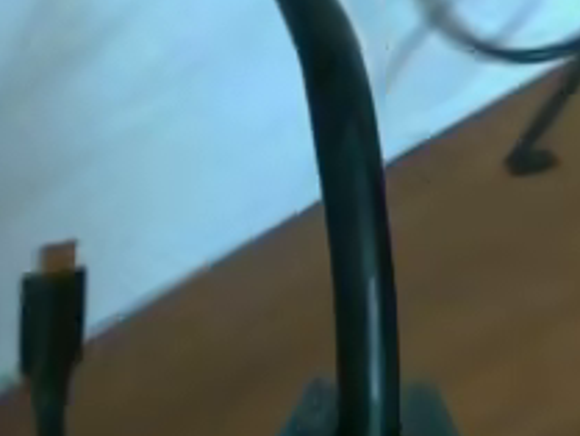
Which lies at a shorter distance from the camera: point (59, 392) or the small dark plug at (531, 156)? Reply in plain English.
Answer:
In the depth comparison of point (59, 392) and the small dark plug at (531, 156), the closer one is the small dark plug at (531, 156).
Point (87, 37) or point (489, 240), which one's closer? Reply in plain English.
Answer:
In this photo, of point (489, 240) and point (87, 37), the one closer to the camera is point (87, 37).
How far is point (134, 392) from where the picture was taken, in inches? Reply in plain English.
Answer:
Point (134, 392) appears at a camera distance of 18.8 inches.
